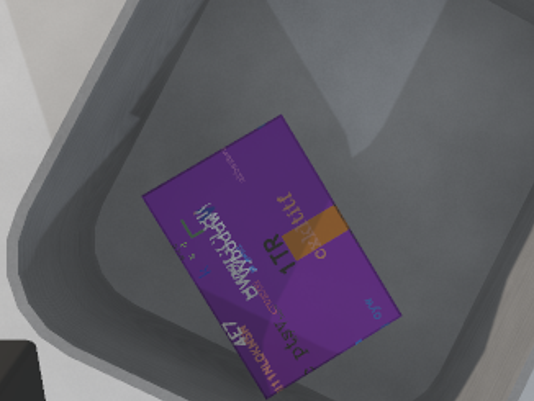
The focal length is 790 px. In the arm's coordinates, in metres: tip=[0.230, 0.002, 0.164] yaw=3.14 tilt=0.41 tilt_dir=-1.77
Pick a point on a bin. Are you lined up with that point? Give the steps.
Bin: at (407, 108)
Spot straight below the gripper: (333, 298)
Gap right in the image: about 0.028 m
Gap up in the image: about 0.063 m
Image right, in the arm's axes = (cos(yaw), sin(yaw)) = (cos(3.14), sin(3.14)) = (-1.000, 0.002)
Image up, in the arm's axes = (-sin(yaw), cos(yaw)) = (-0.002, -1.000)
Move = gap right * image right + gap up * image up = 0.028 * (-1.000, 0.002) + 0.063 * (-0.002, -1.000) = (-0.028, -0.063) m
Target = tip + move = (0.230, 0.002) + (-0.028, -0.063) = (0.202, -0.061) m
Length of the move = sqrt((-0.028)^2 + (-0.063)^2) = 0.069 m
Lined up (within 0.02 m)? 0.069 >= 0.02, so no
